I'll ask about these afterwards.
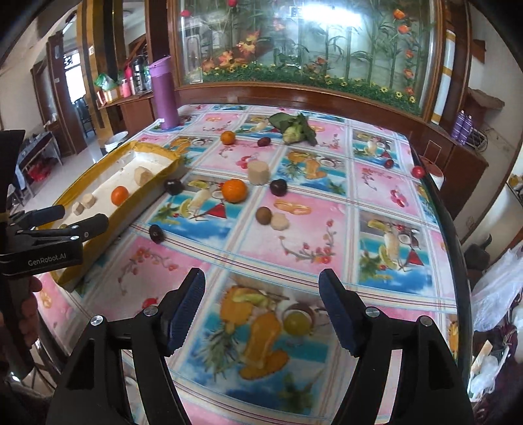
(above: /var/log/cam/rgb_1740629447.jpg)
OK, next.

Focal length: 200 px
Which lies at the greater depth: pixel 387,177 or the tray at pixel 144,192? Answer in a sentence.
Pixel 387,177 is further away.
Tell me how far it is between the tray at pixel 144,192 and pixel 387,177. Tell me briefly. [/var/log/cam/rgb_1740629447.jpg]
Straight line: 441 millimeters.
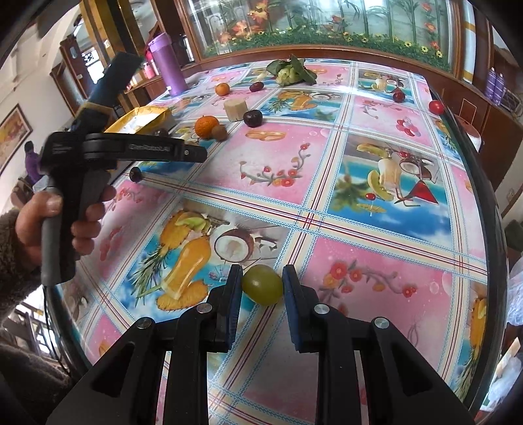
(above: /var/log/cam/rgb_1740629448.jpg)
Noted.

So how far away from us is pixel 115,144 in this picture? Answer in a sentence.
Its depth is about 107 millimeters.
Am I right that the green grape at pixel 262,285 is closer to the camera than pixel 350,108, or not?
yes
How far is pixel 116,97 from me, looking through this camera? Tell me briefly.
Approximately 106 millimeters.
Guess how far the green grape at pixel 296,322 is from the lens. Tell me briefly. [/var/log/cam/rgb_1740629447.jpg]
Estimated at 174 millimeters.
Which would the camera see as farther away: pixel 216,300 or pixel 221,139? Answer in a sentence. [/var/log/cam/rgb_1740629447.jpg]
That would be pixel 221,139.
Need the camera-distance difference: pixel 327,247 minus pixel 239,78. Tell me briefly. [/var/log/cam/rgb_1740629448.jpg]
Approximately -305 millimeters.
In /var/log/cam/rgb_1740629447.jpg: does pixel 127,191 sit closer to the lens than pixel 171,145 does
yes
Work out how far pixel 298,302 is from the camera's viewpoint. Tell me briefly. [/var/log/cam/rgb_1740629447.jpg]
Maybe 189 millimeters.
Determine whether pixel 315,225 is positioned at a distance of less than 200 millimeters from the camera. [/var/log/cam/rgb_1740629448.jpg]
yes
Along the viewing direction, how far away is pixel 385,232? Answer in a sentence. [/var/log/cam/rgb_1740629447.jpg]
Pixel 385,232 sits about 248 millimeters away.
